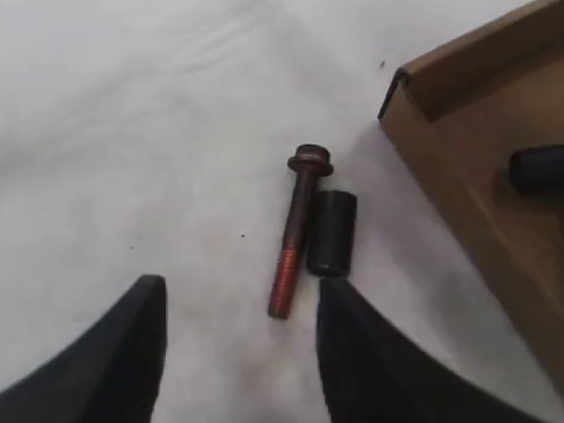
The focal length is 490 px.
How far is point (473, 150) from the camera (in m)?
0.22
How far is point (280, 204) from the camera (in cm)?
22.0
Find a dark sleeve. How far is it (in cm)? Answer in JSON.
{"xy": [535, 170], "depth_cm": 20.4}
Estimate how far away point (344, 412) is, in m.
0.10
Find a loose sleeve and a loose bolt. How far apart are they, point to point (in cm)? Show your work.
Loose sleeve: pixel (333, 230), depth ≈ 19.8 cm
Loose bolt: pixel (299, 228), depth ≈ 20.3 cm
Difference in the image plane ≈ 1.3 cm
Depth difference = 20.3 − 19.8 = 0.5 cm
Distance = √(difference in the image plane² + depth difference²) = √(1.3² + 0.5²) = 1.4 cm
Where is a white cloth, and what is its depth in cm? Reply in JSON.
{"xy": [75, 109], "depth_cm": 24.7}
